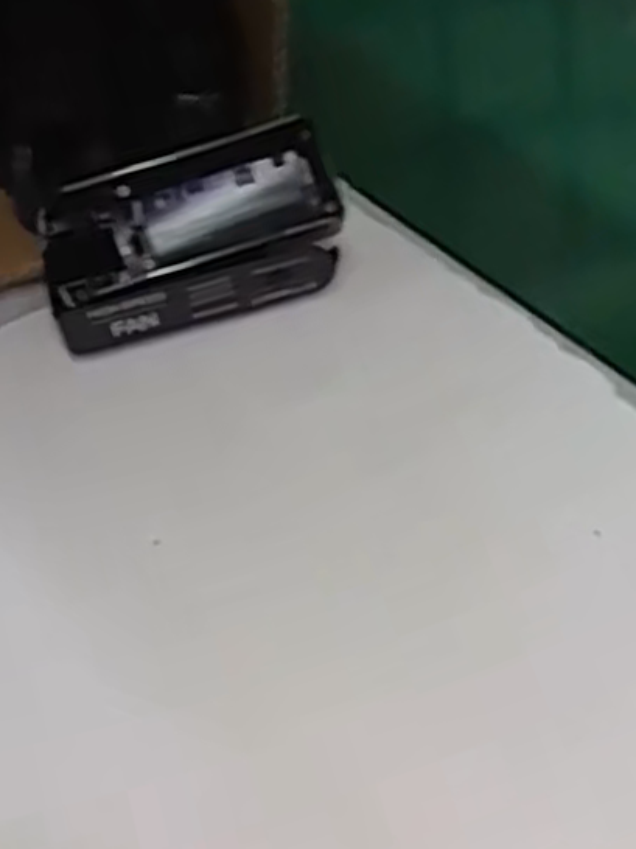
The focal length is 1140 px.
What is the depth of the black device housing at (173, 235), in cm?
44.0
